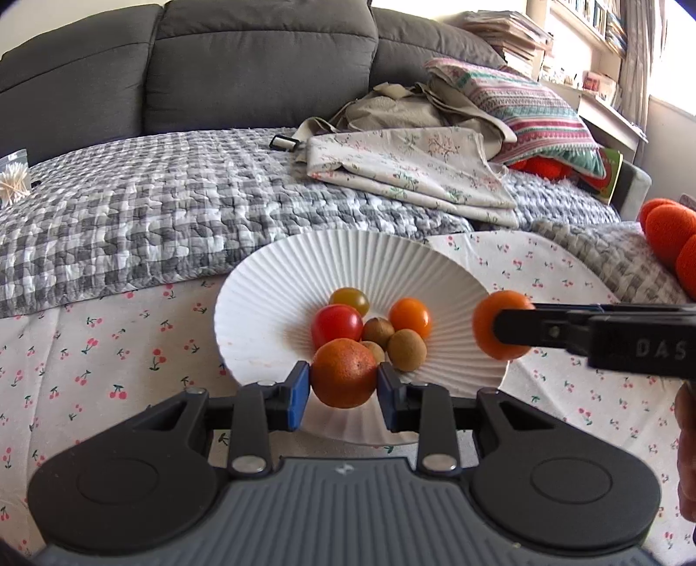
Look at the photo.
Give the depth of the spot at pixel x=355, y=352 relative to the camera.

14.3 centimeters

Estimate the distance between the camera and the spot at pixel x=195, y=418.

7.5 centimeters

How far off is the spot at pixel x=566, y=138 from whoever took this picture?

49.6 centimeters

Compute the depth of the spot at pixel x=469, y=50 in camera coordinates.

77.8 centimeters

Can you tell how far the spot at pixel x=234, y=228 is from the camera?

30.4 centimeters

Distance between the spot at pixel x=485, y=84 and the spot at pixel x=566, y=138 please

20.6 centimeters

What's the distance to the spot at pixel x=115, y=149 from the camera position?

49.7 centimeters

